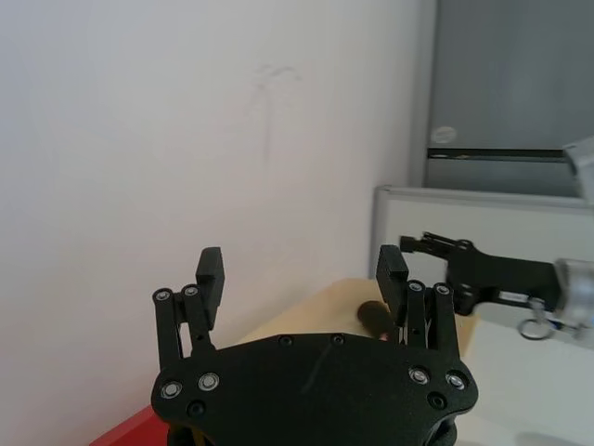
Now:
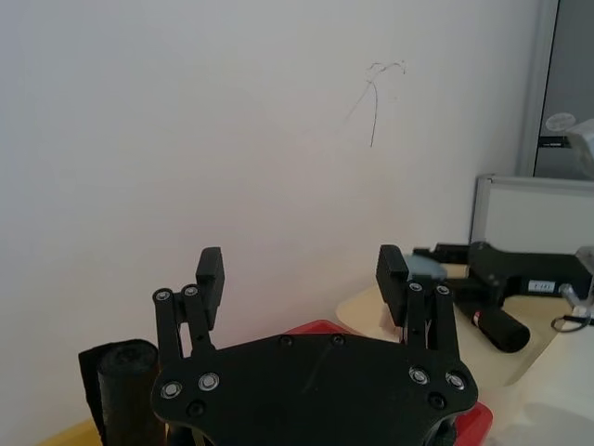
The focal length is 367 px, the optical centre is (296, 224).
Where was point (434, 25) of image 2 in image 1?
[328, 30]
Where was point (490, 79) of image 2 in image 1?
[383, 91]
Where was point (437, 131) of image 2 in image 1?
[336, 142]
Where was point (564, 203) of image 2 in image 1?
[455, 212]
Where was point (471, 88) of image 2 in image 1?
[366, 99]
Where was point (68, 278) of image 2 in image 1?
out of view
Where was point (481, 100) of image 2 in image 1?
[375, 112]
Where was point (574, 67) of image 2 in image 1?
[451, 85]
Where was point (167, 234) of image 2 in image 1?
out of view
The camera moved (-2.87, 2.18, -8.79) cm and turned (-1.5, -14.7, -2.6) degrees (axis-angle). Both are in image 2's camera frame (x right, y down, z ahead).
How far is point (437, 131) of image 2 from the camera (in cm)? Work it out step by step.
Same point in image 1: (336, 142)
Lens distortion: small
With the camera's turn undone = (336, 142) rotated by (1.5, 14.7, 2.6) degrees = (441, 130)
Parallax in x = 441 − 437 = 4 px, too small to triangulate
Estimated depth ≈ 77.7 cm
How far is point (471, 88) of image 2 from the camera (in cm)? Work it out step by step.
Same point in image 1: (366, 99)
Lens distortion: small
With the camera's turn undone = (366, 99) rotated by (1.5, 14.7, 2.6) degrees = (479, 82)
Parallax in x = 479 − 471 = 8 px, too small to triangulate
Estimated depth ≈ 84.2 cm
